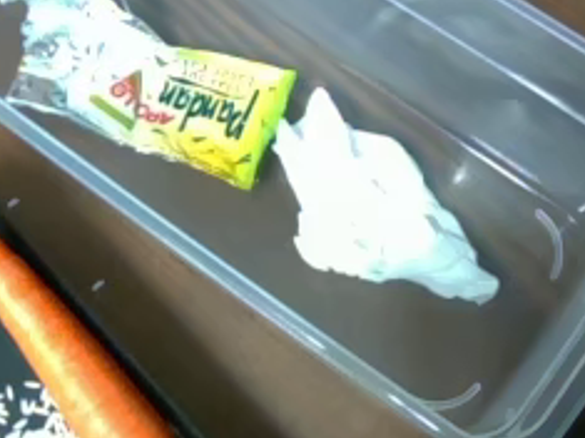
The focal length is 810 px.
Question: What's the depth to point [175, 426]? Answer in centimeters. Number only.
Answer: 31.9

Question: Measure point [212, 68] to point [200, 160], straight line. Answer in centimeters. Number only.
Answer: 4.2

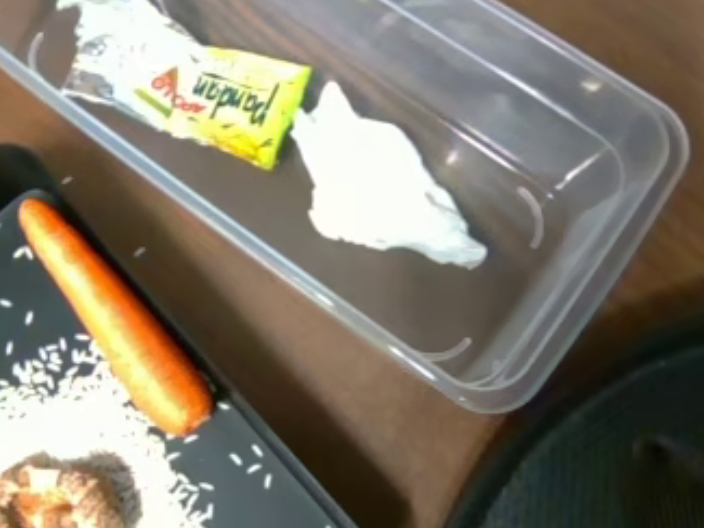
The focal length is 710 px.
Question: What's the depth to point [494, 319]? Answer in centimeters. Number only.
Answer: 34.2

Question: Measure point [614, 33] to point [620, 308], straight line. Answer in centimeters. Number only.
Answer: 14.6

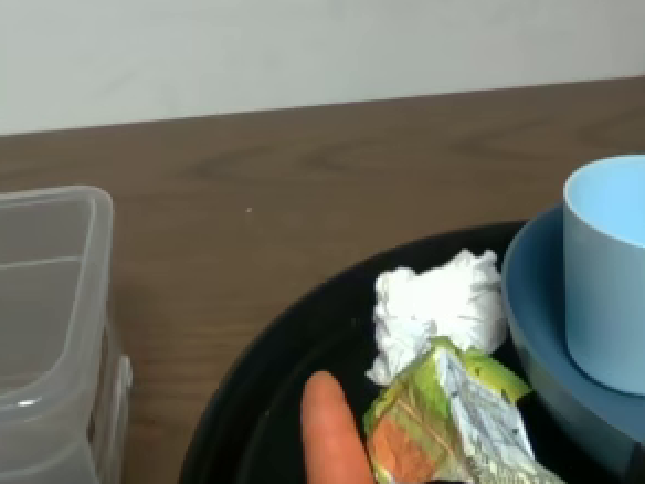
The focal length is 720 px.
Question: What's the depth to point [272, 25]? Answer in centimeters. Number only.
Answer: 57.7

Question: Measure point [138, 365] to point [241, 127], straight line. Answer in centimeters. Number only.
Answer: 28.5

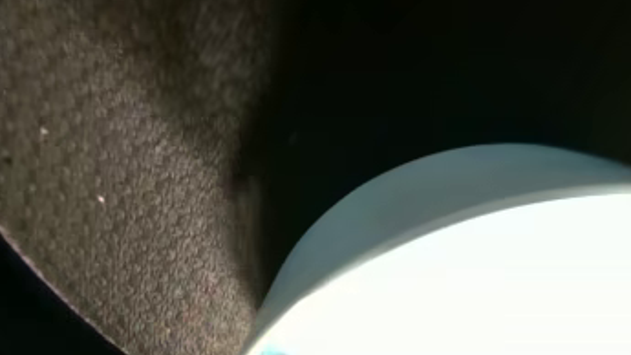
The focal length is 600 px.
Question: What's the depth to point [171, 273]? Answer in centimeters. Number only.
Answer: 13.7

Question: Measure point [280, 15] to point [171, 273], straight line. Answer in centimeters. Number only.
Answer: 6.4

